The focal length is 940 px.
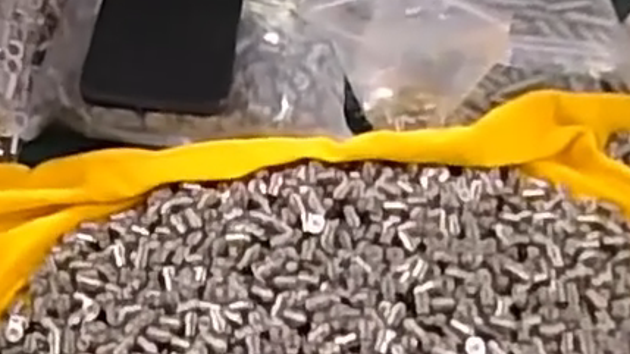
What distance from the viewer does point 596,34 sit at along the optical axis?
1.739 ft

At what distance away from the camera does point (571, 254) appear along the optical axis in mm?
462

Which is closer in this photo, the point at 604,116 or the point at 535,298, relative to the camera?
the point at 535,298

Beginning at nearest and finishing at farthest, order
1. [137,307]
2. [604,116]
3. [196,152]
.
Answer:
[137,307], [196,152], [604,116]

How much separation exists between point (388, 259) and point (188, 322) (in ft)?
0.31

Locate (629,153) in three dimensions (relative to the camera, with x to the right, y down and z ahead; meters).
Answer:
(0.160, -0.014, 0.515)

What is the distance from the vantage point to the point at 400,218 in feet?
1.47

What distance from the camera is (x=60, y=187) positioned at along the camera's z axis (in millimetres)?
461

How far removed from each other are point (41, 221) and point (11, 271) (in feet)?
0.10

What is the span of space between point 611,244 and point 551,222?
0.092ft

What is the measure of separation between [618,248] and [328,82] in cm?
16.3

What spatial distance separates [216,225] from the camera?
439 millimetres

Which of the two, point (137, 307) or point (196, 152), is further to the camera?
point (196, 152)

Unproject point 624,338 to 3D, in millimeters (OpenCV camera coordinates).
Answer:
(132, 69, 440)

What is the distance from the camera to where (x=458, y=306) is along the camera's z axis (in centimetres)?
41.8

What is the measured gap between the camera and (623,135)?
524 millimetres

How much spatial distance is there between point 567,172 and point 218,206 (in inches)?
7.51

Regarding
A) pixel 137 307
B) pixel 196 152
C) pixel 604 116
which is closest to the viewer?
pixel 137 307

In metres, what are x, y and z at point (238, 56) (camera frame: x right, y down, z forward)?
(-0.041, -0.065, 0.502)

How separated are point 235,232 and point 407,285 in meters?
0.08

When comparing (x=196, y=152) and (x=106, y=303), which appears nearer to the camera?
(x=106, y=303)

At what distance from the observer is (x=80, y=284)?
16.89 inches

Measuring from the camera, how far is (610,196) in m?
0.51
